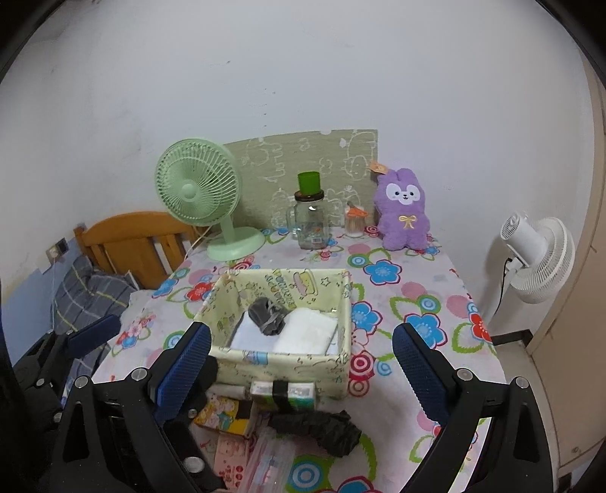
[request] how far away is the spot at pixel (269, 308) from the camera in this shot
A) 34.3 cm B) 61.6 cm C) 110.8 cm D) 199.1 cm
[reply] A) 34.3 cm
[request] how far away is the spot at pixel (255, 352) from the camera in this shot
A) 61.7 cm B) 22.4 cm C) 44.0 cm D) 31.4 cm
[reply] B) 22.4 cm
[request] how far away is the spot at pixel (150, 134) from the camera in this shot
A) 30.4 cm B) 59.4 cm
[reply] B) 59.4 cm
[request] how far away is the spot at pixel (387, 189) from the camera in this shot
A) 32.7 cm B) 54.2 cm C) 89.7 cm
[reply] B) 54.2 cm
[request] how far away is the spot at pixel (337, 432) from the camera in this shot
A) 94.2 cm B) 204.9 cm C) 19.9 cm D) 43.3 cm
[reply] C) 19.9 cm
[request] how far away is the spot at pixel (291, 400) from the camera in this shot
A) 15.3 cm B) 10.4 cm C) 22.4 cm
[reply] C) 22.4 cm
